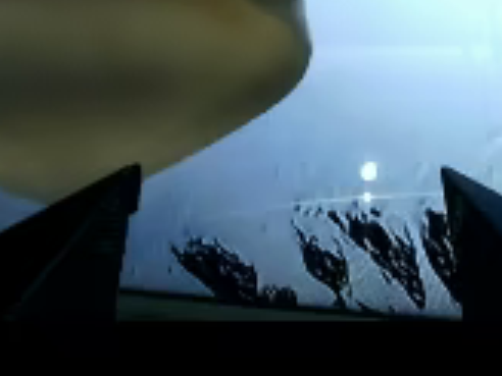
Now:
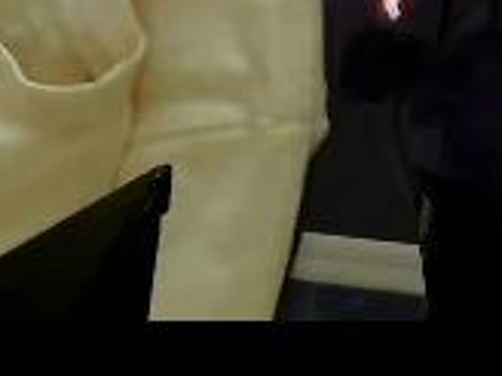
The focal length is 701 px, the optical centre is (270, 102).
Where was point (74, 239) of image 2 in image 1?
on the gripper
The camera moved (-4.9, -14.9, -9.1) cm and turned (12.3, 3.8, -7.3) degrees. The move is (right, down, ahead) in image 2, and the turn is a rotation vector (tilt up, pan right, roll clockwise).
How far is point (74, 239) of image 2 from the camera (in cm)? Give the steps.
Same point in image 1: it moves with the camera, so can't triangulate
Depth by eye ≈ 12.2 cm
